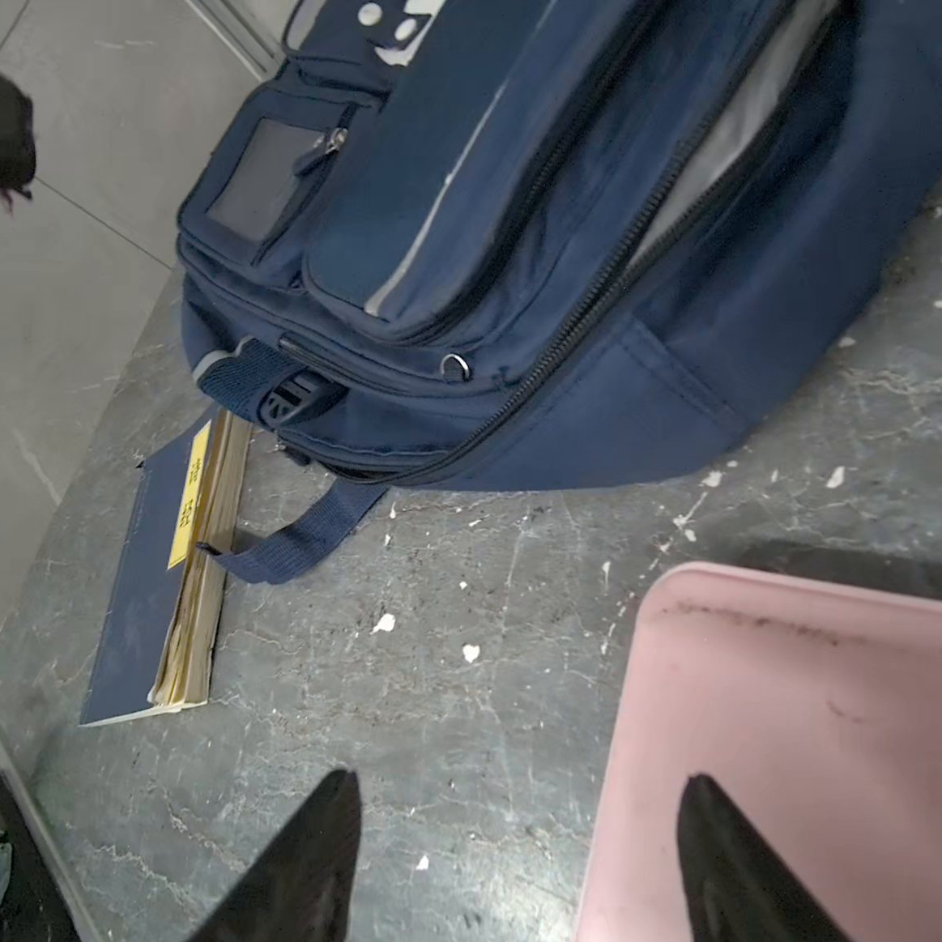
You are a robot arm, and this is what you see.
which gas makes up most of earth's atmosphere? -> nitrogen
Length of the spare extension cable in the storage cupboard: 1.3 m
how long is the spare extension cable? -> The spare extension cable is 1.3 m long.
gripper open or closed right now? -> open
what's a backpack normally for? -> carrying belongings on your back
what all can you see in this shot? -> A blue backpack, a worn book with a dark cover and a pink tray-like object on a scuffed grey surface, with two dark gripper fingers at the bottom.
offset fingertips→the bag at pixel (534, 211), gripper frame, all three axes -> 7 mm right, 82 mm up, 136 mm forward
